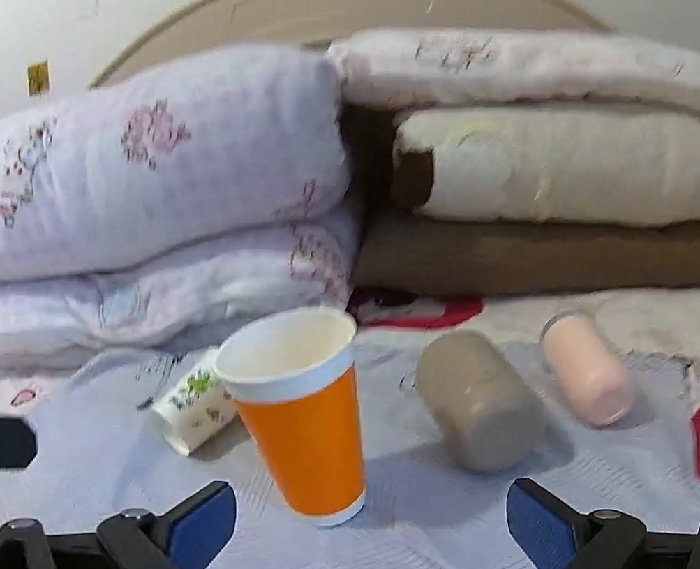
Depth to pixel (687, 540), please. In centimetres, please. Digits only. 6.6
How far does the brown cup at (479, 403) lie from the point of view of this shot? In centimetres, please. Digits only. 26.9
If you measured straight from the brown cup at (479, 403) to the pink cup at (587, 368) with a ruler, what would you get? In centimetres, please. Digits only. 10.1
